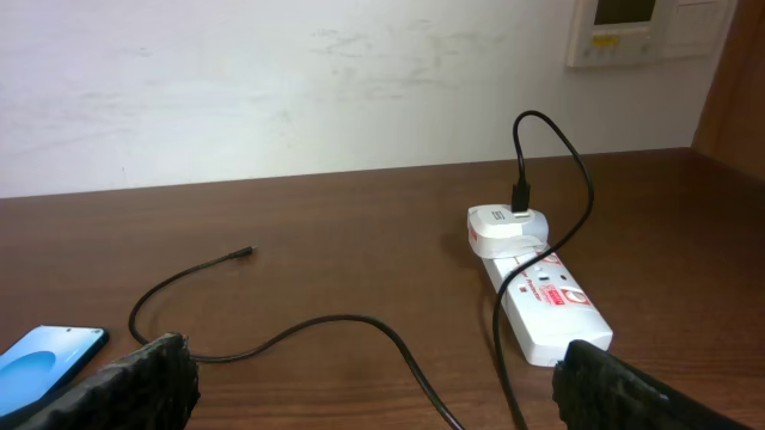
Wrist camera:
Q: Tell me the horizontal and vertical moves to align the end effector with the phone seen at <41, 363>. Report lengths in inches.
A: Left 10.6 in, then down 6.4 in
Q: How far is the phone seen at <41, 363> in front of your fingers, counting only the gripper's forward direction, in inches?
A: 6.1 in
